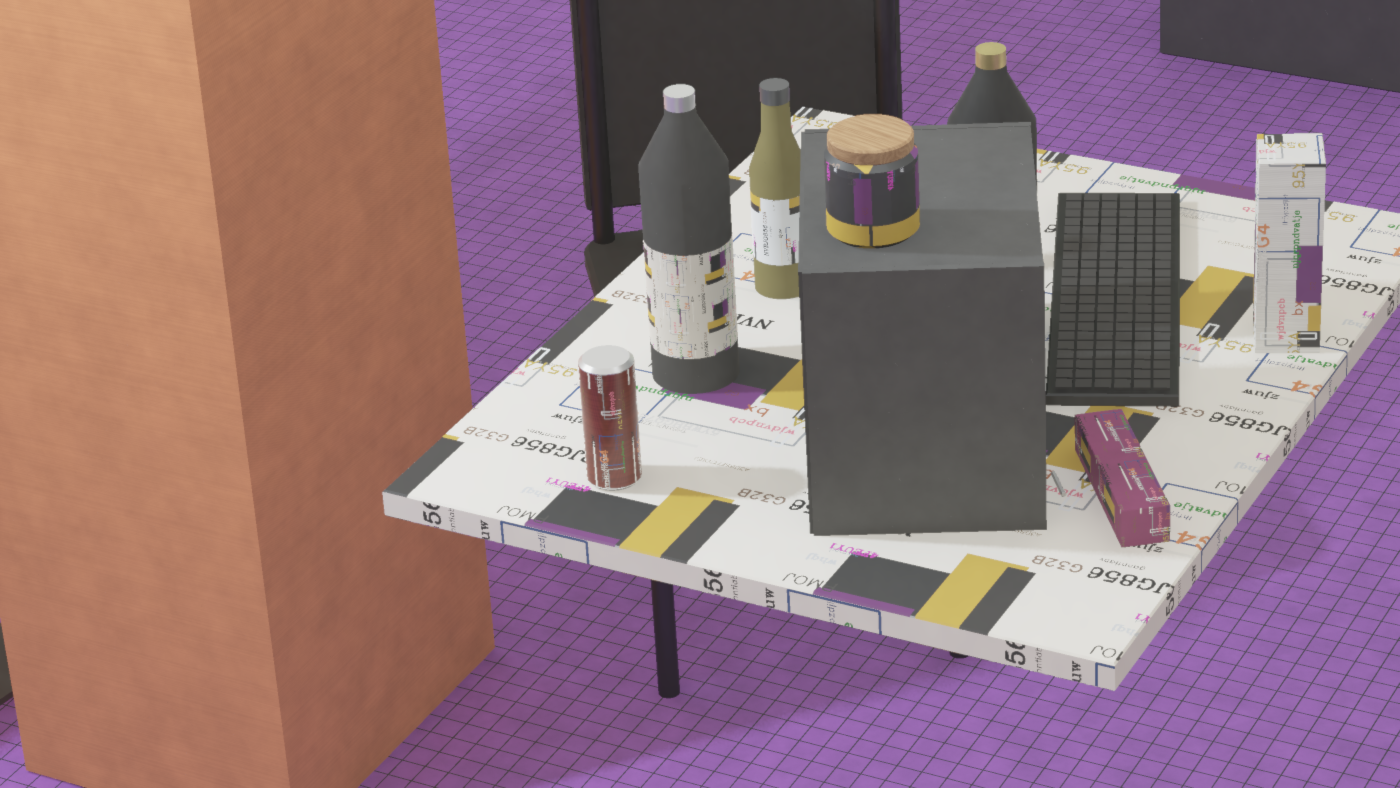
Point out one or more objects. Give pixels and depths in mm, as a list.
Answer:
- box (1122, 478): 3588 mm
- bottle (775, 196): 3948 mm

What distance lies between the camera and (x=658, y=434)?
148.86 inches

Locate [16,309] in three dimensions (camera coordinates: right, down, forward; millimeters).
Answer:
(-791, -98, 4487)

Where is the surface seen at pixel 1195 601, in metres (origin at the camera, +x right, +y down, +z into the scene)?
(0.648, 0.271, 5.071)

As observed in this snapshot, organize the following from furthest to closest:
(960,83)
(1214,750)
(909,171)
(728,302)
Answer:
1. (960,83)
2. (1214,750)
3. (728,302)
4. (909,171)

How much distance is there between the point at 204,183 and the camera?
425.4cm

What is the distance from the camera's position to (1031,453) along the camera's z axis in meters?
3.552

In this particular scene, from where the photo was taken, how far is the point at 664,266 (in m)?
3.782

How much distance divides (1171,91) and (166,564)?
2412 millimetres

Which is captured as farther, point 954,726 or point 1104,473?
point 954,726

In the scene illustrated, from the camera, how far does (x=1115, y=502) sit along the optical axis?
3560 millimetres

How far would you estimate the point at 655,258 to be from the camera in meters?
3.786

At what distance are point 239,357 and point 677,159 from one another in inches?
32.58

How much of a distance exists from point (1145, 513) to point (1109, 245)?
0.559 meters

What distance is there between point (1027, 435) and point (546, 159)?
284.3 cm

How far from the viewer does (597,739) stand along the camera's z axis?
4869 mm

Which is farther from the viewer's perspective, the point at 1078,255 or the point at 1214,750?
the point at 1214,750

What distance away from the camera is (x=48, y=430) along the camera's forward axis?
4.557 meters
